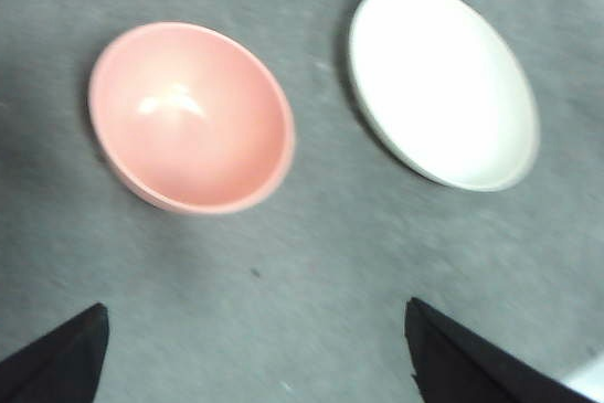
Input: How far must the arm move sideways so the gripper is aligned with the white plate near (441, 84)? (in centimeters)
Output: right by 16.9
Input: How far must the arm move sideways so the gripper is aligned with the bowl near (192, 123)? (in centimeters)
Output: left by 4.7
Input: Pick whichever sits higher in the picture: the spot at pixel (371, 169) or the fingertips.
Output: The spot at pixel (371, 169)
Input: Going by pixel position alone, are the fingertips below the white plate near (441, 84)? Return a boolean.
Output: True
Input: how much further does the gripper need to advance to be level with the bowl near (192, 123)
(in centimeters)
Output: 23.5
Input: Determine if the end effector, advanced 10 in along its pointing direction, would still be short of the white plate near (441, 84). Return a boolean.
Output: True
